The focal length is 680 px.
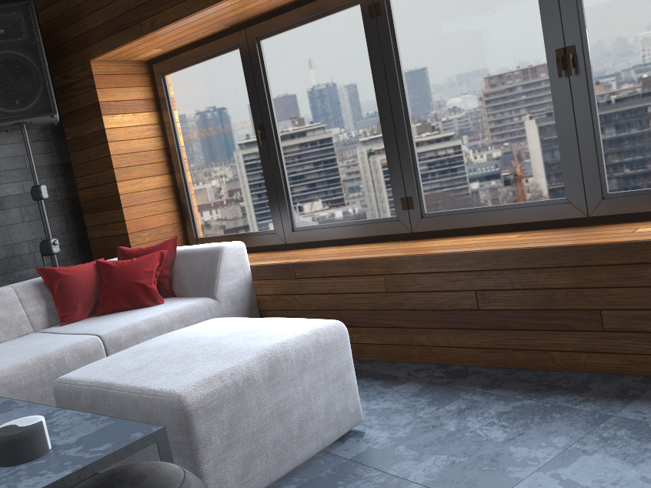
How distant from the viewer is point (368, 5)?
11.8 ft

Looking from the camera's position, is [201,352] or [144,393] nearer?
[144,393]

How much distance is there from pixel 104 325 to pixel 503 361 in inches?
75.5

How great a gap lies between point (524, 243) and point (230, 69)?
233 cm

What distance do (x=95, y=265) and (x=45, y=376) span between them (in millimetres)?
1055

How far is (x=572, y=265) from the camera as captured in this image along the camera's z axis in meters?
2.70

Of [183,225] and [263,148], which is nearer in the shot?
[263,148]

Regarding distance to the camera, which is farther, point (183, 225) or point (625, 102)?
point (183, 225)

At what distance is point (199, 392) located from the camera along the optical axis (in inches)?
80.4

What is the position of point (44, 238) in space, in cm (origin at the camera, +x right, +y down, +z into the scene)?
(-192, -4, 471)

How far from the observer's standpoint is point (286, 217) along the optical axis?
14.1ft

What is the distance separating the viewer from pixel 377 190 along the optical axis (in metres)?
3.82

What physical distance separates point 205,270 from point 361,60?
4.68 ft

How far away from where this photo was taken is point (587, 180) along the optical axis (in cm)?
304

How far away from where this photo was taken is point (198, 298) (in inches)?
145

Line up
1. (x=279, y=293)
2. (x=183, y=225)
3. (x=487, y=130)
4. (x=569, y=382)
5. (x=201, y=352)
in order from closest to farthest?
1. (x=201, y=352)
2. (x=569, y=382)
3. (x=487, y=130)
4. (x=279, y=293)
5. (x=183, y=225)

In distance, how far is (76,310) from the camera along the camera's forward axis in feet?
12.0

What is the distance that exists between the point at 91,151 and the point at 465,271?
289cm

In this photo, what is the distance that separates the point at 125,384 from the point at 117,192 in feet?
8.67

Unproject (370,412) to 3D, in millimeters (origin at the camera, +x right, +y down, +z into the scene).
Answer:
(183, 685, 2760)

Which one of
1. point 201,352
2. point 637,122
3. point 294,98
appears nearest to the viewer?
point 201,352

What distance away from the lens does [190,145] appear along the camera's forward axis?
4759 millimetres

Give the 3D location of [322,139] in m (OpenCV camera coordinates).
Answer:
(-0.02, -0.61, 4.00)
